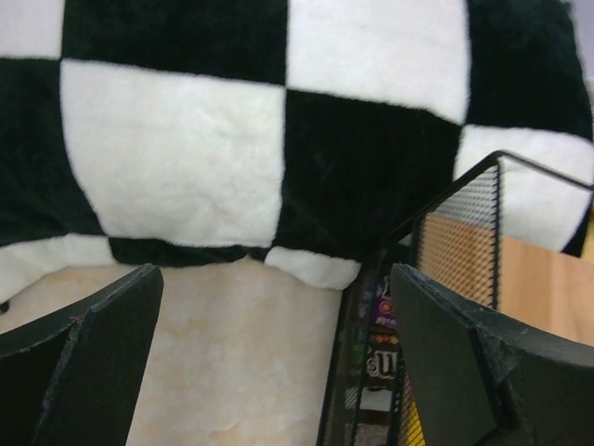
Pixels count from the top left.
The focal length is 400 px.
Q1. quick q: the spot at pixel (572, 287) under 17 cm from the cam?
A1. no

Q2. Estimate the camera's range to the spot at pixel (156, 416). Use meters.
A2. The spot at pixel (156, 416) sits about 0.350 m away.

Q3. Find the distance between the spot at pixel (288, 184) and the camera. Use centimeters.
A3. I'd say 30.3 cm.

